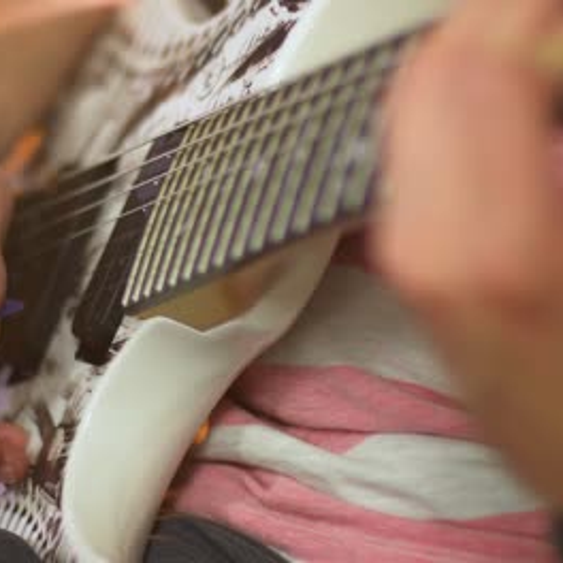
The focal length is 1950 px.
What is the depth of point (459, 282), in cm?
77.9
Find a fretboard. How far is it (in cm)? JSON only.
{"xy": [263, 175], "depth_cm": 96.0}
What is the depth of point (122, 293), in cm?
111.7
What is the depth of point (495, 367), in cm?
78.6
